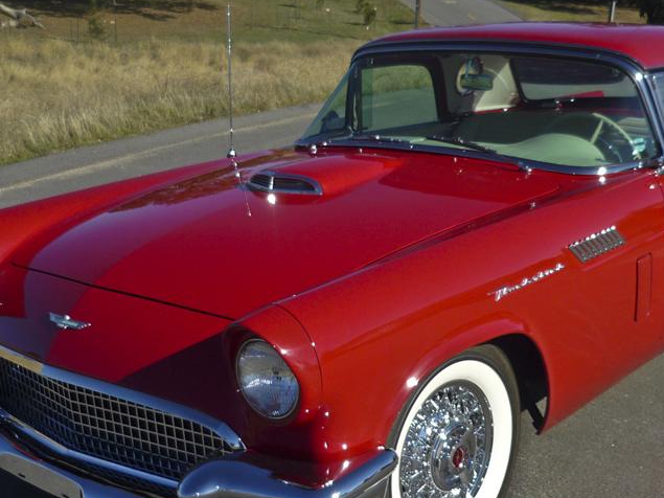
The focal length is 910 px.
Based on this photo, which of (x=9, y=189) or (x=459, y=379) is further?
(x=9, y=189)

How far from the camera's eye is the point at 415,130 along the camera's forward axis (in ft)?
13.5

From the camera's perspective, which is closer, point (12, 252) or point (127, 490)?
point (127, 490)

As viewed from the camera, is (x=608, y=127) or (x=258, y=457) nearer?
(x=258, y=457)

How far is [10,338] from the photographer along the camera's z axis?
294 cm

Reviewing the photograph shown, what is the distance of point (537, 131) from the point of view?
3.76m

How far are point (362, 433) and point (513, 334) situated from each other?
0.71 m

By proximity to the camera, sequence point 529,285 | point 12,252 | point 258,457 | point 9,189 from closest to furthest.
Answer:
point 258,457
point 529,285
point 12,252
point 9,189

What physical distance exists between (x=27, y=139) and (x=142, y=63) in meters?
13.9

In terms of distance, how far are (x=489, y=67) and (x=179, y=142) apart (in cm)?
827

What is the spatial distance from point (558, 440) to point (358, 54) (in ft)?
6.75

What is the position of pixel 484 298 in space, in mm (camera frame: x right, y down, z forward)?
(450, 146, 2670)

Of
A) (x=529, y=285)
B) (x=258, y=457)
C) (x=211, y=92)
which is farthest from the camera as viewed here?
(x=211, y=92)

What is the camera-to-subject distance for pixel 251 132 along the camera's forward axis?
12.8 meters

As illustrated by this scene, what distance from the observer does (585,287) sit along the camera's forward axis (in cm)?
305

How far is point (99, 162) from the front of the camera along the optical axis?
10.6m

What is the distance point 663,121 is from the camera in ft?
12.0

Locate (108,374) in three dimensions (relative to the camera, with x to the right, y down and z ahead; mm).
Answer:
(-633, 355, 2621)

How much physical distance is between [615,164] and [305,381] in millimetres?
1822

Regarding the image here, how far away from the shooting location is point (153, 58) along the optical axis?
2720 cm

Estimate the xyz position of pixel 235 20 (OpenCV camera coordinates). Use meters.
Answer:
(-4.61, -11.01, 45.24)

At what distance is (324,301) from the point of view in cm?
240

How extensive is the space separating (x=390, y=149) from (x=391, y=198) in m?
0.66
